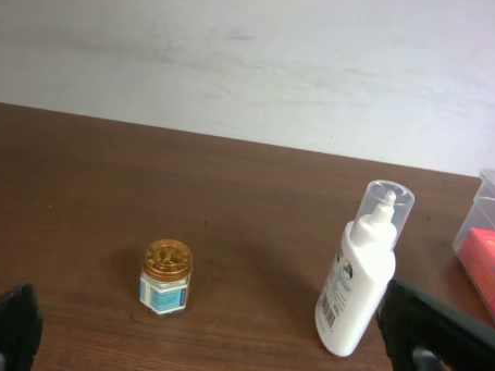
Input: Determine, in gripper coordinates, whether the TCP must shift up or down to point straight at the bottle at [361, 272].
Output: In the end effector's frame, the vertical direction toward the bottle at [361, 272] is down.
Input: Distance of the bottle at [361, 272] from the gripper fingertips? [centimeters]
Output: The gap from the gripper tips to the bottle at [361, 272] is around 17.0cm.
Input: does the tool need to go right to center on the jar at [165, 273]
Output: Nope
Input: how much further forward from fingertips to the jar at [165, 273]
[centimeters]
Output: Moving straight along its axis, the tool tip reaches the level of the jar at [165, 273] after 13.7cm.
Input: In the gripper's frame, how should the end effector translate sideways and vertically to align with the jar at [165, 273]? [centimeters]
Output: Aligning the claw with the jar at [165, 273] in the gripper frame takes 3.6cm to the left and 11.2cm down.
